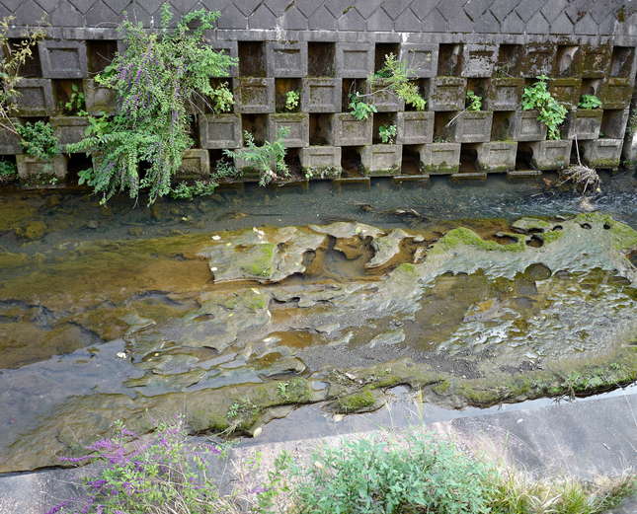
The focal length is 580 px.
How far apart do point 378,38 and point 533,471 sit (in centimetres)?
577

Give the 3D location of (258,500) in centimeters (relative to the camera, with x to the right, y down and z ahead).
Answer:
(-29, 116, 274)

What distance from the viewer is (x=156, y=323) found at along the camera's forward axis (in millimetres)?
4668

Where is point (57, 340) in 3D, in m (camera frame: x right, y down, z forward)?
(-2.00, 0.64, 4.41)

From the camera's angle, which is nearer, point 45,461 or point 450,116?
point 45,461

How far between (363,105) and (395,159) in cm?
92

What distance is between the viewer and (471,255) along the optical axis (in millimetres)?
5898

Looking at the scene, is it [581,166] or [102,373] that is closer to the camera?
[102,373]

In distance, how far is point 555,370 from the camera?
411 cm

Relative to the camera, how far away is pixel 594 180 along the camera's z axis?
7.87 metres

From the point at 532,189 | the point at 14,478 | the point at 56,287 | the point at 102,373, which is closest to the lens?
the point at 14,478

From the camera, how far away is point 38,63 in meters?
6.93

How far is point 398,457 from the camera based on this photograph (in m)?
2.67

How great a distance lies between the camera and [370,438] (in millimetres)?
3141

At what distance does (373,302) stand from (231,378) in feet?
5.02

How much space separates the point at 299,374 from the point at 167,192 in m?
3.54

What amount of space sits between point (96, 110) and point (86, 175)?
783mm

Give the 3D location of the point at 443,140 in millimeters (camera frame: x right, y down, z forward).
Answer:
(1784, -1657, 8180)

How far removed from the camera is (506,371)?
4121 millimetres

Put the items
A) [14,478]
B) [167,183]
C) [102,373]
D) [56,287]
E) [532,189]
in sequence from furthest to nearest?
[532,189] > [167,183] > [56,287] > [102,373] > [14,478]

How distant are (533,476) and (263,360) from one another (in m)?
2.01

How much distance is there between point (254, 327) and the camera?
183 inches

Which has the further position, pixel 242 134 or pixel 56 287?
pixel 242 134
